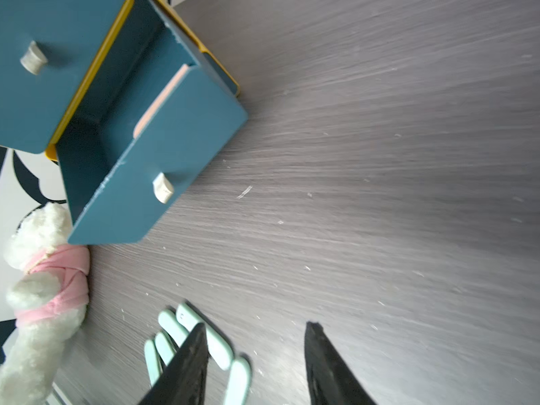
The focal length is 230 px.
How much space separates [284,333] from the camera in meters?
0.23

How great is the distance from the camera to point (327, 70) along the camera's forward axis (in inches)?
10.03

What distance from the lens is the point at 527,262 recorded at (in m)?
0.16

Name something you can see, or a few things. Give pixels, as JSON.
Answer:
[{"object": "mint knives", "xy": [215, 345]}]

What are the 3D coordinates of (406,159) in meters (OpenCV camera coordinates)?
(0.120, -0.035, 0.204)

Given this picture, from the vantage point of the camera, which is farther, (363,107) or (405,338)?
(363,107)

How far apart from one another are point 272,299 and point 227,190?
0.14 meters

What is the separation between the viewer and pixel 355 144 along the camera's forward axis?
8.94 inches

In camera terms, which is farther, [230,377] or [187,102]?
[230,377]

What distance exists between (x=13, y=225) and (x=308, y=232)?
598mm

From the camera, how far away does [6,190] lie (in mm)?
429

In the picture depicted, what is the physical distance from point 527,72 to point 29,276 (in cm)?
60.8

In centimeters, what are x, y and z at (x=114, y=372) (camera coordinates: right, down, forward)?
(-25.5, 25.9, 36.0)

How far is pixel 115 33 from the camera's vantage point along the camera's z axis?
0.636 ft

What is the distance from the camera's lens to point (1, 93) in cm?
17.4

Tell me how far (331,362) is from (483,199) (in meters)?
0.18

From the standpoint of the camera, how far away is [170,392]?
5.4 centimetres

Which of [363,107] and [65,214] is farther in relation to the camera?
[65,214]
